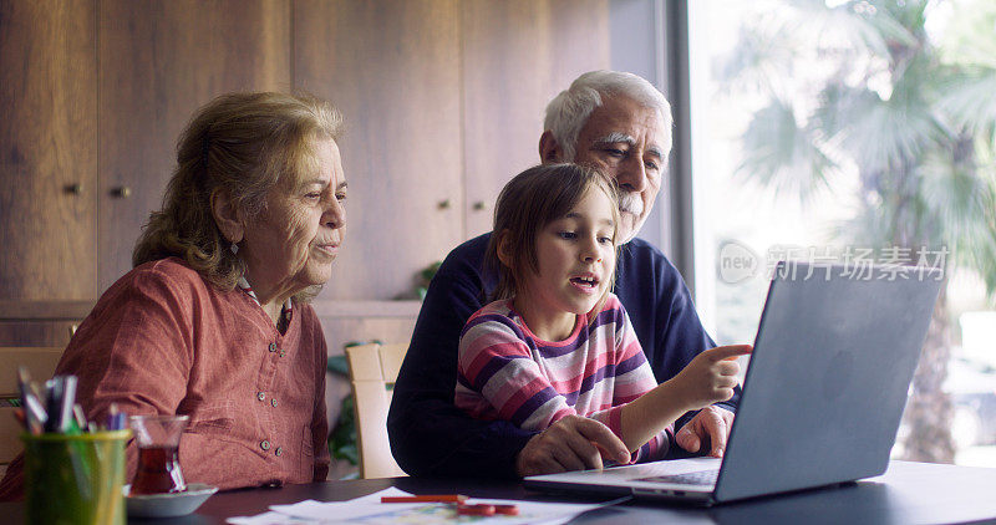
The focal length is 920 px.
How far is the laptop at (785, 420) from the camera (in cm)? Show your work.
Opposite edges: (527, 483), (941, 272)
Physical size: about 43.8 cm
Apparent size = sqrt((941 - 527)^2 + (483 - 272)^2) = 465 px
Distance from the camera = focal length * physical size / apparent size = 920 * 43.8 / 465 = 86.7 cm
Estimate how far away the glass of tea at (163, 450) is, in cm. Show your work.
Opposite edges: (159, 415), (159, 495)
Physical size: about 7.3 cm
Apparent size = 495 - 415 = 80 px
Distance from the camera = focal length * physical size / apparent size = 920 * 7.3 / 80 = 84.0 cm
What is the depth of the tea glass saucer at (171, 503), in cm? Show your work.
Opposite edges: (125, 495), (217, 492)
Physical size: about 8.2 cm
Apparent size = sqrt((217 - 125)^2 + (495 - 492)^2) = 92 px
Distance from the camera = focal length * physical size / apparent size = 920 * 8.2 / 92 = 82.0 cm
